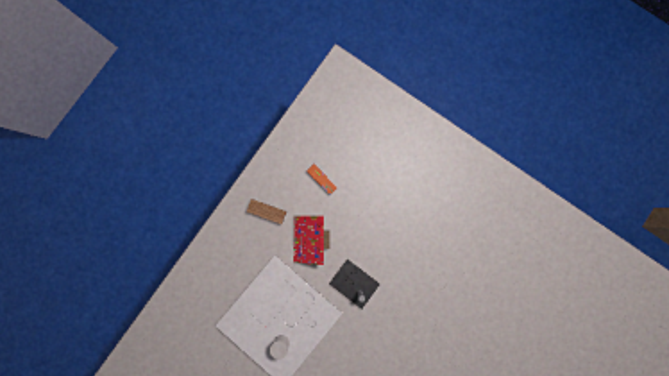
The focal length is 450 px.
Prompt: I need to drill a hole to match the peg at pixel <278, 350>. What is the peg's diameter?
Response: ~38 millimeters

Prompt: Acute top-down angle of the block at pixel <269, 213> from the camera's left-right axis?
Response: ~20 deg

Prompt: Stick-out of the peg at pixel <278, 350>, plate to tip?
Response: ~52 millimeters

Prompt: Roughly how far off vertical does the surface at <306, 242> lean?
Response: ~50 deg

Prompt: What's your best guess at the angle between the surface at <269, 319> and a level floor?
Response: ~5 deg

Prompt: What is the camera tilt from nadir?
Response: ~3 deg

